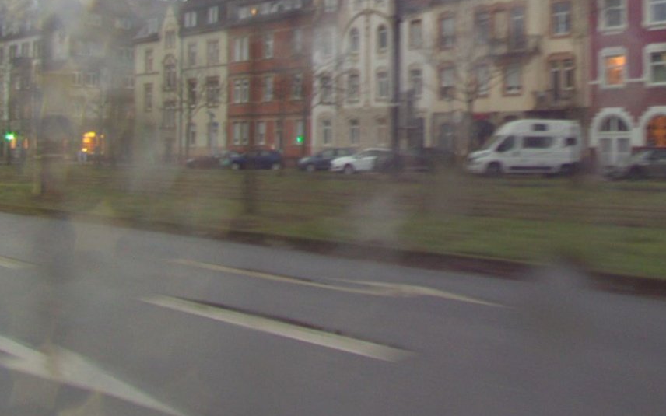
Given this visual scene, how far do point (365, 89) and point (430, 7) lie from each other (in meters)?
8.03

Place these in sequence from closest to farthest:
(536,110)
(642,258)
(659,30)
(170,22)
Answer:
(642,258), (659,30), (536,110), (170,22)

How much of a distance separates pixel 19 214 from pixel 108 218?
9.97 feet

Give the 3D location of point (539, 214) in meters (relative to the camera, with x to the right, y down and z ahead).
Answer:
(4.34, 0.15, 15.99)

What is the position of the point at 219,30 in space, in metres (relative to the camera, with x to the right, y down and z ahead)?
(-9.85, -15.08, 68.40)

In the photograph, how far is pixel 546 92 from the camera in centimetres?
4479

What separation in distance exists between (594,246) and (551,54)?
37.8 m

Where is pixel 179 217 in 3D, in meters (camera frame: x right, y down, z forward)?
(-2.94, 0.15, 15.71)

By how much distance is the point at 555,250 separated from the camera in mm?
8987

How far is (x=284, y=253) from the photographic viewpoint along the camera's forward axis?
10667 mm

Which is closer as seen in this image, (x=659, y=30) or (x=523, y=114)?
(x=659, y=30)

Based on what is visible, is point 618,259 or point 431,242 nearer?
point 618,259

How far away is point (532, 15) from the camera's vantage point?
4494 centimetres

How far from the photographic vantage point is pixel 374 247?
9.87m

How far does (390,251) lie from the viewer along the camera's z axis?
9.58 m

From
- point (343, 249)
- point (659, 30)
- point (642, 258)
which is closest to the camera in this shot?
point (642, 258)

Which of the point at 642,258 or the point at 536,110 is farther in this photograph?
the point at 536,110

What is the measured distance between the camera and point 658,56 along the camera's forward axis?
130 feet

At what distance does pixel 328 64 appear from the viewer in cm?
5879

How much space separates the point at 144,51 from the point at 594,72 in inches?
1967

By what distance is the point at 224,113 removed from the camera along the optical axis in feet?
226

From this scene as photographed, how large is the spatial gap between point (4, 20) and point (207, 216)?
38.1ft

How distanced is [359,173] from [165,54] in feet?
128
